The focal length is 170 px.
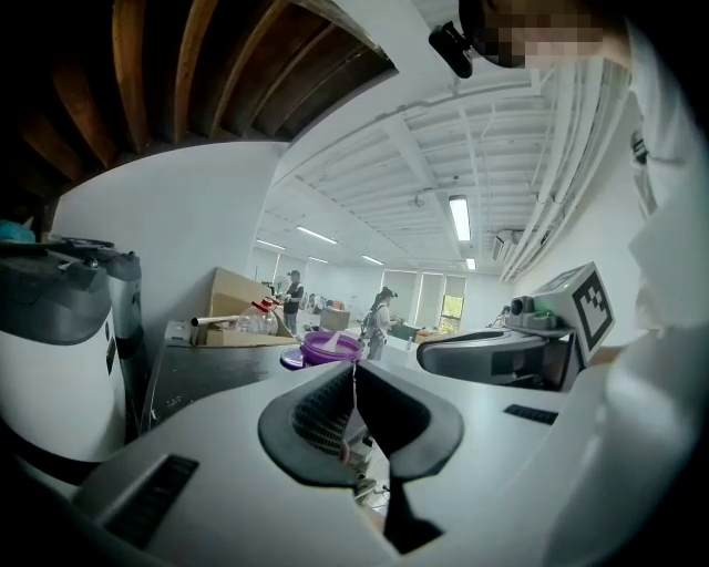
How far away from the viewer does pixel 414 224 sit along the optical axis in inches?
121.58

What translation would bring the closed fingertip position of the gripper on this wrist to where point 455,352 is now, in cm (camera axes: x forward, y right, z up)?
(0.5, 7.2, -0.4)

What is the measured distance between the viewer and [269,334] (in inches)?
35.26

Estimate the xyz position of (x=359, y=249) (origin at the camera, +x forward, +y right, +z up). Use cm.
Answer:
(476.8, 14.8, 90.1)

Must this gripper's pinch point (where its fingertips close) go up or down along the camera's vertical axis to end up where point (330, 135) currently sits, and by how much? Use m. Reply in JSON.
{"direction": "up", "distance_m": 1.280}

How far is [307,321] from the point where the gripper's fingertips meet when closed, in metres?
5.067

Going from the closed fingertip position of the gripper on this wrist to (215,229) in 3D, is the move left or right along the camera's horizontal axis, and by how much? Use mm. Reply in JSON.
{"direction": "left", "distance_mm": 1149}

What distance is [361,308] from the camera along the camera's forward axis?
4.685 metres

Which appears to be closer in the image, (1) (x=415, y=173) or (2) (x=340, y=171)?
(1) (x=415, y=173)

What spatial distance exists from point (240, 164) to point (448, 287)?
5.258 metres

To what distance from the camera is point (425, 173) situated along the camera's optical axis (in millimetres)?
1495

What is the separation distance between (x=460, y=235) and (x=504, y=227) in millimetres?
956

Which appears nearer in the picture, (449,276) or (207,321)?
(207,321)

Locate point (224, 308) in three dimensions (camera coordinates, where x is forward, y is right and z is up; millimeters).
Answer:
(1091, -999, -213)

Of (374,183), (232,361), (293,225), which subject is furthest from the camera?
(293,225)

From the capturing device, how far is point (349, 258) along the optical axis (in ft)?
16.113

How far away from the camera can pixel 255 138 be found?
1.099 metres

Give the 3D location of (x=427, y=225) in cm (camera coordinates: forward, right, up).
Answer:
(299.0, 140.0, 107.2)

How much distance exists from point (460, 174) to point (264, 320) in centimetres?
232.8

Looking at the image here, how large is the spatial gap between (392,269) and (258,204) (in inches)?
164.86

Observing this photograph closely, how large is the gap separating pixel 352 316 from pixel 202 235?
4082 mm

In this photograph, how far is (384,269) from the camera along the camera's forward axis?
4.802m

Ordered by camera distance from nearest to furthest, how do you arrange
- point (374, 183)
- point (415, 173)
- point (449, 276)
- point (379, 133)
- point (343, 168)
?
1. point (379, 133)
2. point (415, 173)
3. point (343, 168)
4. point (374, 183)
5. point (449, 276)

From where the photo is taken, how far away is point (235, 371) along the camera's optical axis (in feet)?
1.336

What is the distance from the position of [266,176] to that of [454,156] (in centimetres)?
188.5

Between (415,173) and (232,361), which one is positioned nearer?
(232,361)

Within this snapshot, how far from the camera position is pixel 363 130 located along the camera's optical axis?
3.397ft
